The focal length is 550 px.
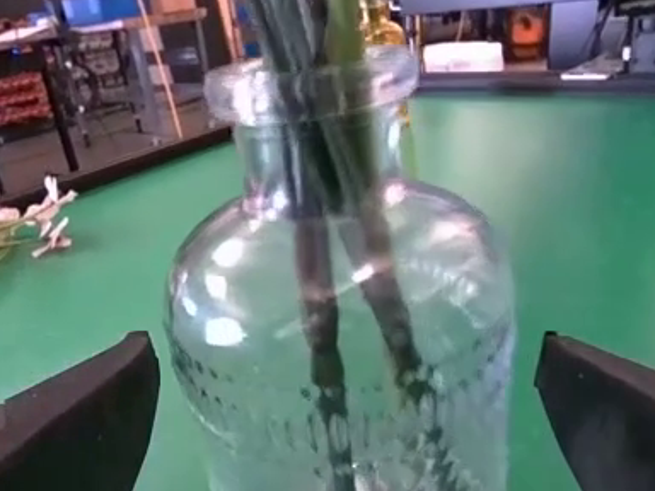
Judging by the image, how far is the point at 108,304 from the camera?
302 millimetres

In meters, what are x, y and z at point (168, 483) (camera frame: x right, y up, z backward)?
(-0.053, -0.080, -0.180)

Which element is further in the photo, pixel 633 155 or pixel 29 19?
pixel 29 19

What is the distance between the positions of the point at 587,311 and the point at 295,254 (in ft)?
0.652

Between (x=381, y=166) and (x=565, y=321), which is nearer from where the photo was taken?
(x=381, y=166)

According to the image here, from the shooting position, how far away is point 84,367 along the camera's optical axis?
8.7 centimetres

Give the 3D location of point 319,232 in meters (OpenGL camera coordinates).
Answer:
(-0.001, 0.002, -0.088)

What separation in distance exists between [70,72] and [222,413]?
11.896 ft

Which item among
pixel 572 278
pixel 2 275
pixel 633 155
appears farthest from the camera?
pixel 633 155

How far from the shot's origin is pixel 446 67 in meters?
0.854

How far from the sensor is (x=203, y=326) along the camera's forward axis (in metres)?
0.090

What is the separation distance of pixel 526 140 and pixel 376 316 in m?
0.448

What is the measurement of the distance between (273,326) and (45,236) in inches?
14.63

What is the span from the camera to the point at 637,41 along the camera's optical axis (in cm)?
60.0

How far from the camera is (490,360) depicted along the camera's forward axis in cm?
9.6

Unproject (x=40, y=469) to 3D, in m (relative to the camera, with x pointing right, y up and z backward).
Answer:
(-0.035, -0.027, -0.064)

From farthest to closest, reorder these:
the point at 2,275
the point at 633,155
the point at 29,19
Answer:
the point at 29,19 → the point at 633,155 → the point at 2,275

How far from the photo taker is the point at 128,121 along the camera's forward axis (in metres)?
4.841

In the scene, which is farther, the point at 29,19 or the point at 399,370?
the point at 29,19

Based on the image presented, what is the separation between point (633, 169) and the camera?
39.8 cm

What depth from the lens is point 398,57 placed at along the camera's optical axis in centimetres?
8.6

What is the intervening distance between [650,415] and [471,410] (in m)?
0.027

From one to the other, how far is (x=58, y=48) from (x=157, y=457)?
353.9cm
